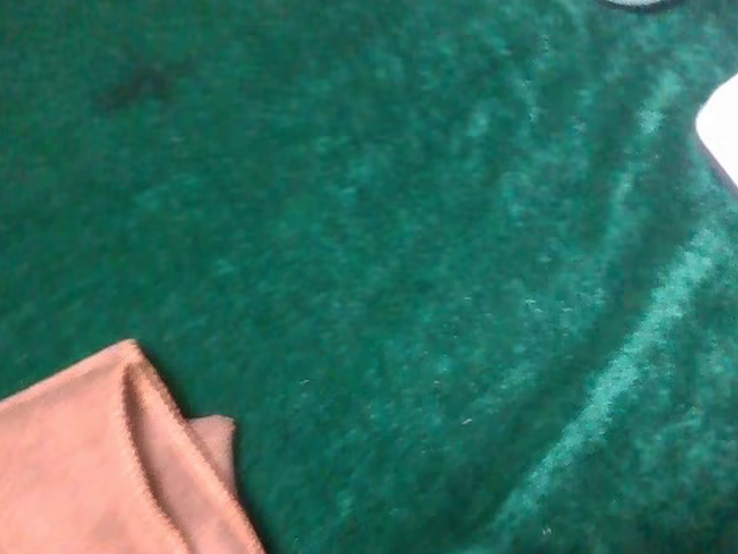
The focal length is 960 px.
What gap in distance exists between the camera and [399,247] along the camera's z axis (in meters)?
0.42

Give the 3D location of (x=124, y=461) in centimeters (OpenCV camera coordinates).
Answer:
(-9.1, 6.9, 35.2)

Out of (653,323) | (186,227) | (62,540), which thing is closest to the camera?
(62,540)

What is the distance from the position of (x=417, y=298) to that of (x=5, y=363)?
17.3 centimetres

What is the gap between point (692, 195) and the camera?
1.493 ft

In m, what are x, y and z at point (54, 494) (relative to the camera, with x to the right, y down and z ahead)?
(-0.116, 0.080, 0.348)

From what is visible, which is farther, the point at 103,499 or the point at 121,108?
the point at 121,108

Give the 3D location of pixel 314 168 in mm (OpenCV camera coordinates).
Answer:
(-24, -48, 426)

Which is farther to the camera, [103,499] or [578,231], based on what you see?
[578,231]

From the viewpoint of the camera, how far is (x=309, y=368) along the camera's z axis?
40.3cm

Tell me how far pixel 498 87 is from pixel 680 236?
4.23 inches

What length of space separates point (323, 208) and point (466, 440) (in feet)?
0.39

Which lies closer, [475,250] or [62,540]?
[62,540]

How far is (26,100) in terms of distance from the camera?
409 mm

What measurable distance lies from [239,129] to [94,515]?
17.6cm

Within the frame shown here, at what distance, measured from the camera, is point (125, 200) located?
40.7 cm

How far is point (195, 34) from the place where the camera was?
0.43 metres

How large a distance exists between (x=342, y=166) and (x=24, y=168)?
0.444ft

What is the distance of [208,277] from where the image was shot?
15.94 inches

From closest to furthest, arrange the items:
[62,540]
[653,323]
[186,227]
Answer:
[62,540] < [186,227] < [653,323]

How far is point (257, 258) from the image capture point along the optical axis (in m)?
0.41

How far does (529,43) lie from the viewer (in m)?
0.46

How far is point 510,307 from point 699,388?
0.300 feet
